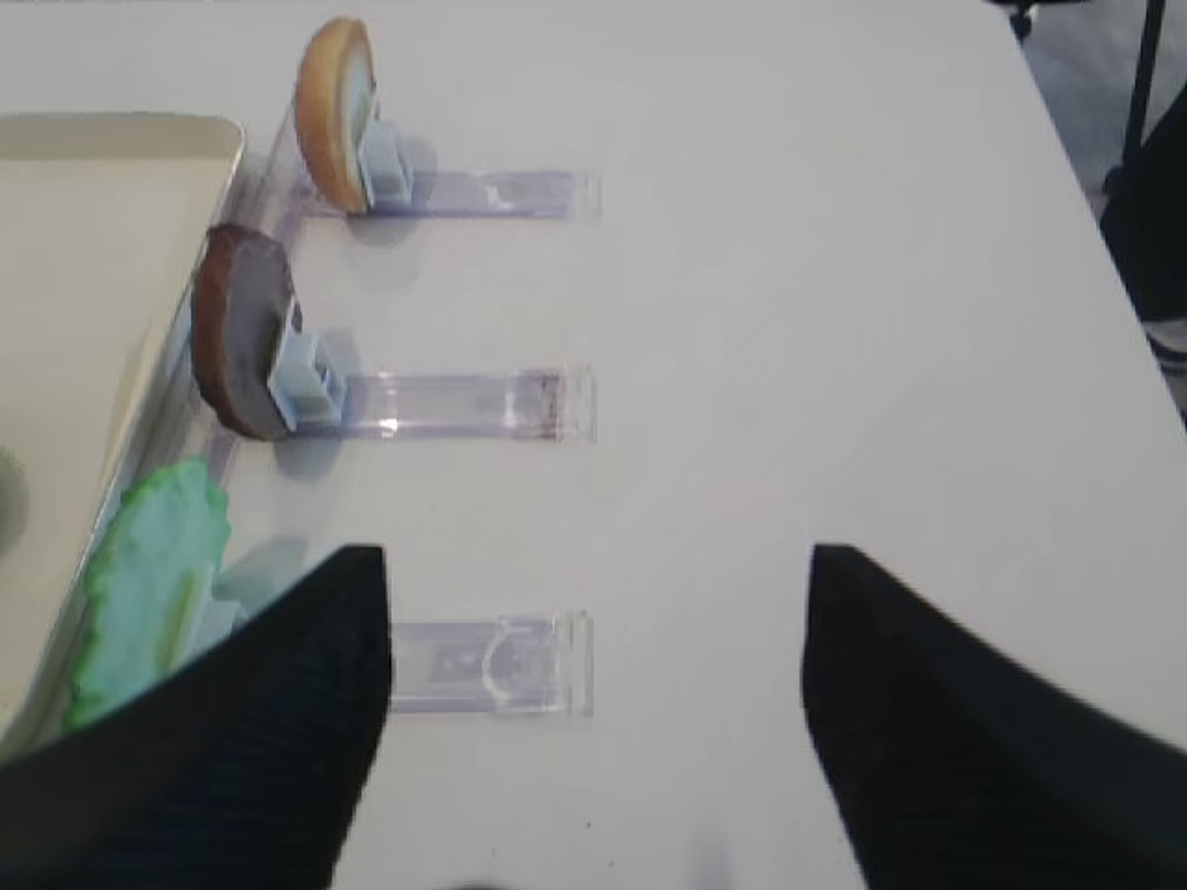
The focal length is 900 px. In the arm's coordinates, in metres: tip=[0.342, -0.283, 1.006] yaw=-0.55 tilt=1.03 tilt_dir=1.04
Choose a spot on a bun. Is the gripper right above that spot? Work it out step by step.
Bun: at (336, 75)
Going straight down, the gripper lands: below the picture
Error right in the picture ≈ -0.126 m
Error up in the picture ≈ 0.338 m
Picture right, in the arm's axes = (cos(yaw), sin(yaw)) = (cos(-0.55), sin(-0.55)) = (0.853, -0.523)
Picture up, in the arm's axes = (-sin(yaw), cos(yaw)) = (0.523, 0.853)
Move = error right × picture right + error up × picture up = -0.126 × (0.853, -0.523) + 0.338 × (0.523, 0.853) = (0.069, 0.354) m
New position = tip + move = (0.342, -0.283) + (0.069, 0.354) = (0.411, 0.071) m
Distance to move = √(0.069² + 0.354²) = 0.361 m
Lined up (within 0.02 m)? 0.361 ≥ 0.02, so no
